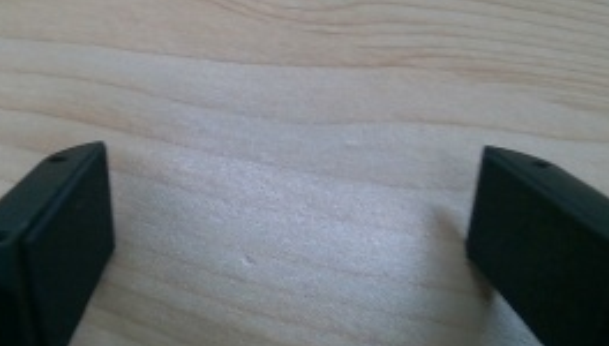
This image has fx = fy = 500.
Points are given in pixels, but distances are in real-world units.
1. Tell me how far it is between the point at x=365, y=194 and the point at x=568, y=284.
about 4.6 centimeters
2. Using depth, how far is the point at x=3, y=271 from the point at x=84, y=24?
about 8.5 centimeters
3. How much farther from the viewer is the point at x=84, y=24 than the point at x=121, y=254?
about 2.4 centimeters
